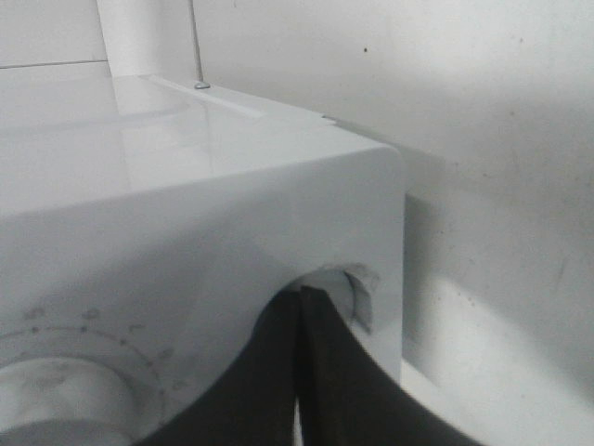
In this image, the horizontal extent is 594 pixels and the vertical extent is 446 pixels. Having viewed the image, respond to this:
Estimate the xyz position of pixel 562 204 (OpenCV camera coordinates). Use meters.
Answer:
(0.057, 0.000, 0.100)

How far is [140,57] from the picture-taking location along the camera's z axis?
21.16 inches

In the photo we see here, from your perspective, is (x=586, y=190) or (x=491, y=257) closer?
(x=586, y=190)

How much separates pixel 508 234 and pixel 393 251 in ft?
0.092

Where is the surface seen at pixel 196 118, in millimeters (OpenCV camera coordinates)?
(-36, -31, 164)

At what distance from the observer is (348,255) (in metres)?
0.117

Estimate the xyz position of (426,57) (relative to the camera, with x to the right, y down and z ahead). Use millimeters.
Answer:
(35, -40, 127)

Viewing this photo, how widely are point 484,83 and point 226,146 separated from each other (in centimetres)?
6.5

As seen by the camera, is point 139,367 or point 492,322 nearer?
point 139,367

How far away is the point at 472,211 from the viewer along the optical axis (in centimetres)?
12.3

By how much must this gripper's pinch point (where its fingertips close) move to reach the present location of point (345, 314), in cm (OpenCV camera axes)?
(1.3, -0.3, 0.1)

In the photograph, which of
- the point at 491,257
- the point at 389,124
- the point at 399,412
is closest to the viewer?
the point at 399,412

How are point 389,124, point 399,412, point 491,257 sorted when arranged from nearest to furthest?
point 399,412 < point 491,257 < point 389,124

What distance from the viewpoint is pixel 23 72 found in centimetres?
78.8

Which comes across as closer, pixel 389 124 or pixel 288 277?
pixel 288 277

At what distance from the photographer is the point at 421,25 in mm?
126

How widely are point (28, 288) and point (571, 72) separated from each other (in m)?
0.111

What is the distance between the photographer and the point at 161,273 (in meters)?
0.096

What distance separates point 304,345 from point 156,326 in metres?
0.032

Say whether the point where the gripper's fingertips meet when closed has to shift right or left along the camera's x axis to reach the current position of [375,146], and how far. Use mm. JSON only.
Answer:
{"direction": "right", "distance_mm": 19}

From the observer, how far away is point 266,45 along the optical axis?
0.220 metres

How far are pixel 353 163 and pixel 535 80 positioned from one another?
0.138 feet

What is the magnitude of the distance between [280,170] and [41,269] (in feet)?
0.165

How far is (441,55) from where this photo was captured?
122 mm

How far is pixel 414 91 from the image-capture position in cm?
13.4

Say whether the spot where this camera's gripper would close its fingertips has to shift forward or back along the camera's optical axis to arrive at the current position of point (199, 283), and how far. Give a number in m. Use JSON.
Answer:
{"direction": "back", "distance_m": 0.020}

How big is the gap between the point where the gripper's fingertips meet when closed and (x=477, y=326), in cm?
5.1
